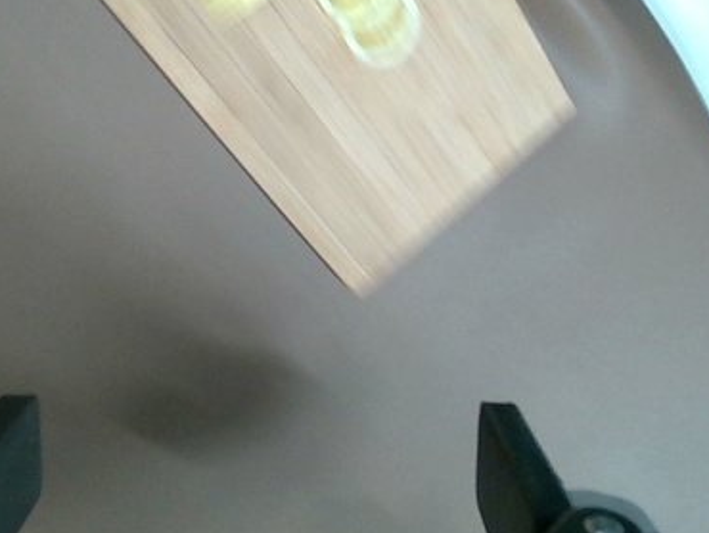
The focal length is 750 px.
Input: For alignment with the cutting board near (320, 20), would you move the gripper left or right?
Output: right
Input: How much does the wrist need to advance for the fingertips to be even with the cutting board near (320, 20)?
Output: Roughly 0.369 meters.
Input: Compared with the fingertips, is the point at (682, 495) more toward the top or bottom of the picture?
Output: Bottom.
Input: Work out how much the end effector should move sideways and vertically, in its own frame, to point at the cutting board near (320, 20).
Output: Right by 0.020 meters, up by 0.129 meters.
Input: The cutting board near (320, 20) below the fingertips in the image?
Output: No.
